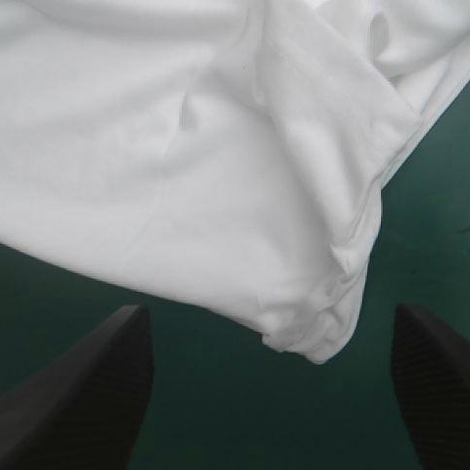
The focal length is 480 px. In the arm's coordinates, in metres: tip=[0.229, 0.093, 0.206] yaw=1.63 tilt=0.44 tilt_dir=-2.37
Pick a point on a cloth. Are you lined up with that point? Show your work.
Cloth: at (198, 152)
Where the gripper would land: (329, 279)
Gap right in the picture ≈ -0.079 m
Gap up in the picture ≈ 0.059 m
Picture right, in the arm's axes = (cos(yaw), sin(yaw)) = (cos(1.63), sin(1.63)) = (-0.059, 0.998)
Picture up, in the arm's axes = (-sin(yaw), cos(yaw)) = (-0.998, -0.059)
Move = gap right · picture right + gap up · picture up = -0.079 · (-0.059, 0.998) + 0.059 · (-0.998, -0.059) = (-0.054, -0.082) m
Goal = tip + move = (0.229, 0.093) + (-0.054, -0.082) = (0.175, 0.011) m
Distance to move = √((-0.054)² + (-0.082)²) = 0.098 m
Lined up (within 0.02 m)? 0.098 ≥ 0.02, so no
